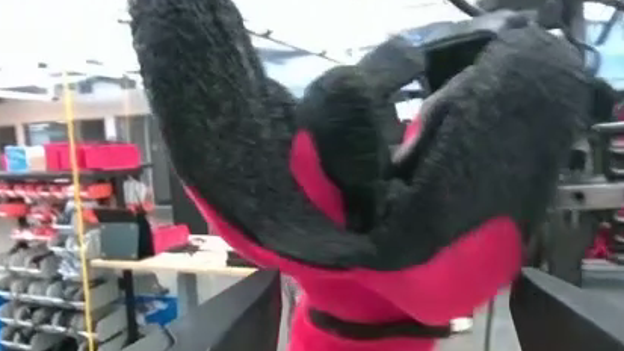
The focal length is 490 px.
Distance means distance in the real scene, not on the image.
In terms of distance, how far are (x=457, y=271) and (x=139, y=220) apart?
2.697 meters

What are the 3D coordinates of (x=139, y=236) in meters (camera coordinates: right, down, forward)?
(-0.893, 0.324, 2.624)

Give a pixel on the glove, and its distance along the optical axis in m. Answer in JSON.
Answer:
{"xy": [352, 205], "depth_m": 0.138}

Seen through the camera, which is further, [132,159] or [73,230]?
[132,159]

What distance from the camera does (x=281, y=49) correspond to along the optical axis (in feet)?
17.766

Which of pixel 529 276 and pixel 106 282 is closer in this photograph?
pixel 529 276

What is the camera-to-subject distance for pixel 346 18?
196.31 inches

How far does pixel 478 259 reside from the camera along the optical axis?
0.114m

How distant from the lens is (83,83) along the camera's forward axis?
199.70 inches

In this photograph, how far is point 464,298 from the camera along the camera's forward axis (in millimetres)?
117

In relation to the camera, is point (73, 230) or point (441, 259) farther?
point (73, 230)

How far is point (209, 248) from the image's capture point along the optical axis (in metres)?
2.674

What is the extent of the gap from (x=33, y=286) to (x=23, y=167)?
28.18 inches

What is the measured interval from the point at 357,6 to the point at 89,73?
9.043 feet

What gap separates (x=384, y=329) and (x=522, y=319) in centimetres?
6.0

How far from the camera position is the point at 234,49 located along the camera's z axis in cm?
11.9

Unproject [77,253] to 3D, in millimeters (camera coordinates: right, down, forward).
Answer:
(-1298, 439, 2817)

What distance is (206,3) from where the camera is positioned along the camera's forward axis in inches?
4.56
